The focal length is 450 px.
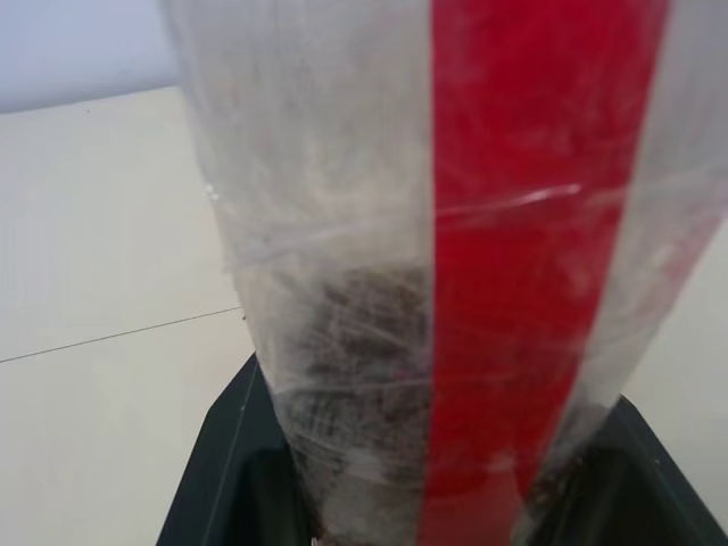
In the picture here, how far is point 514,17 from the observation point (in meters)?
0.110

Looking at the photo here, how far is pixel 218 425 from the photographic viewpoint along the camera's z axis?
64mm

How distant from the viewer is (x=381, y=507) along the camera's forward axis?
0.204ft

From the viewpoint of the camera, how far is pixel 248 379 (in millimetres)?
71

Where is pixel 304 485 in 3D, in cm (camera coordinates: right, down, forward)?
(-0.9, 3.1, 6.6)

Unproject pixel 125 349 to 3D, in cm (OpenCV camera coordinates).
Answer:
(-10.4, 3.3, 19.4)

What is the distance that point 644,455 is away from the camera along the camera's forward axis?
64mm

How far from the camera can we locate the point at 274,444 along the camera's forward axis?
6.2cm

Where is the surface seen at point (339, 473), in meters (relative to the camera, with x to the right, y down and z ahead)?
(-0.003, 0.027, 0.061)

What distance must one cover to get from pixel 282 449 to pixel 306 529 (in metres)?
0.015

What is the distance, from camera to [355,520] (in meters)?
0.064

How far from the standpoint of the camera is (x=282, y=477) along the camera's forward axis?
6.3 centimetres

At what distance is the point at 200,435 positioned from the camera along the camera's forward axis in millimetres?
64
